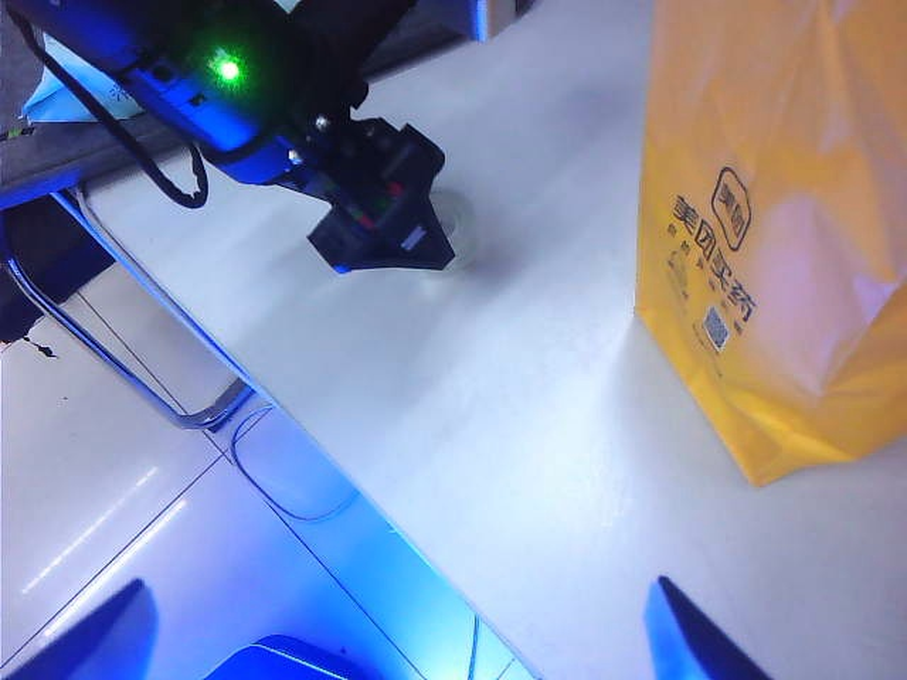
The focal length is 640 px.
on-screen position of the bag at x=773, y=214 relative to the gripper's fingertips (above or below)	above
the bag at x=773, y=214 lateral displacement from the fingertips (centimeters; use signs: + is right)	8.4
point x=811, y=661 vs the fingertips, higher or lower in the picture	lower
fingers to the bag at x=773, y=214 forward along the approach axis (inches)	3.6
